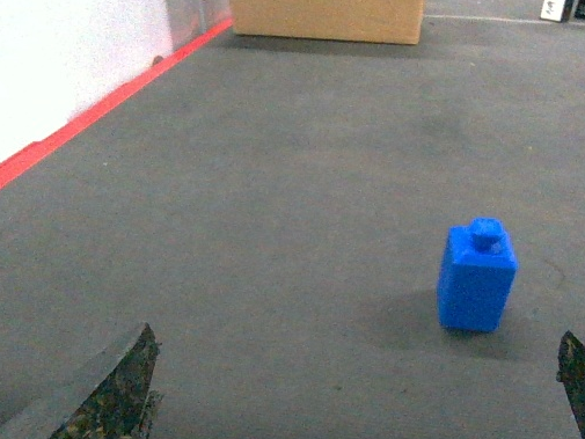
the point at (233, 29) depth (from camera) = 1196 millimeters
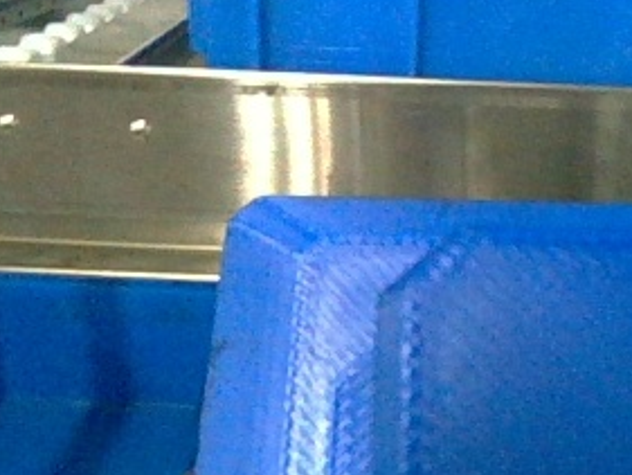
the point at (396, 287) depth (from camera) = 75 millimeters
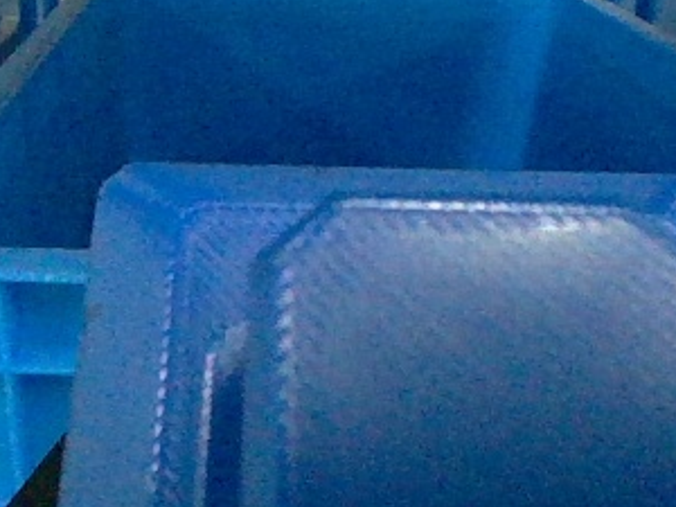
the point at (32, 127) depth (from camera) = 356 millimeters
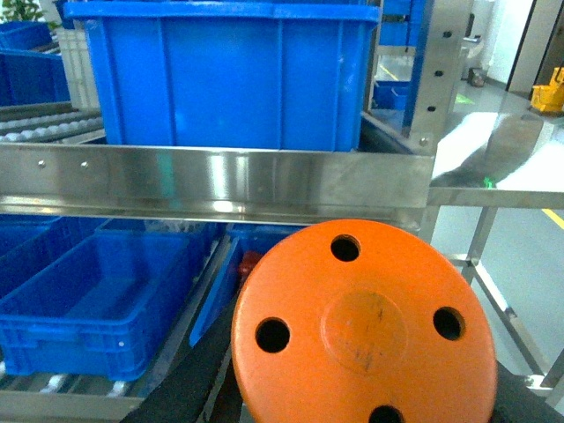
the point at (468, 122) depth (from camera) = 1080 millimeters
